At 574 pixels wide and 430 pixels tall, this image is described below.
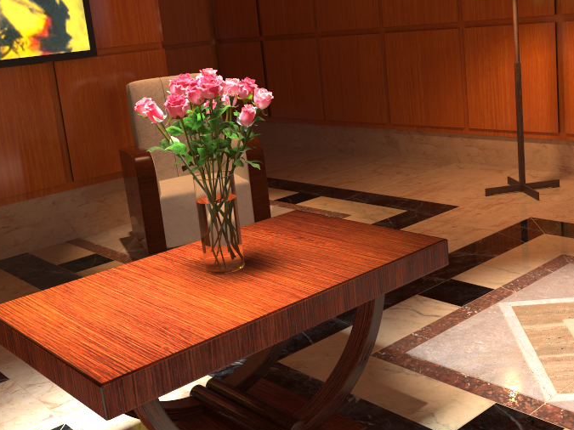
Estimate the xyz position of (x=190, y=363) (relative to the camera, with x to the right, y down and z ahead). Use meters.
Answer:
(-0.22, 0.34, 1.76)

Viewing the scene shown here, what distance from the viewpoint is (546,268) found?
11.4ft

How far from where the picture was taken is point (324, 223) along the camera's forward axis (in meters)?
2.63

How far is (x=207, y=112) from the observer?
2250mm

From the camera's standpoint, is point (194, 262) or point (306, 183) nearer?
point (194, 262)

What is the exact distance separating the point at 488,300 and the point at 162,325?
1.73m

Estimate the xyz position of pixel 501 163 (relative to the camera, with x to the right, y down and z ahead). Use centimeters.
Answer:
(160, -38, 557)

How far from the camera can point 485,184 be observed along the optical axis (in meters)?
5.10

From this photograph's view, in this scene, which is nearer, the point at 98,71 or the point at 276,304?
the point at 276,304

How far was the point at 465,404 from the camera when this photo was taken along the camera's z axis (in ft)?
7.89

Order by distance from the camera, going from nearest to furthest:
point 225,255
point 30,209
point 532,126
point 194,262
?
point 225,255 → point 194,262 → point 30,209 → point 532,126

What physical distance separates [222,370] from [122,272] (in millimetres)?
682

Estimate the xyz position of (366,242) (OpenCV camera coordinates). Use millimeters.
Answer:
(252, 87, 2370)

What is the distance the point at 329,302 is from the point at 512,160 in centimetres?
385

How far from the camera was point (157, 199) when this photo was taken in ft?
13.7

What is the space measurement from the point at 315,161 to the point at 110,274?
14.3 feet

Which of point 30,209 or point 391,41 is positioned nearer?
point 30,209

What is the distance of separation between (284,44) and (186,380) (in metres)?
5.66

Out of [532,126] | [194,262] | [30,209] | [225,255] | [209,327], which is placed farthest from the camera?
[532,126]

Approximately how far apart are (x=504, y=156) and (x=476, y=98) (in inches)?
19.1

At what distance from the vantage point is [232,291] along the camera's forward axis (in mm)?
2074

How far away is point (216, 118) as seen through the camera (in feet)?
6.68

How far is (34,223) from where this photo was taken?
4696 millimetres
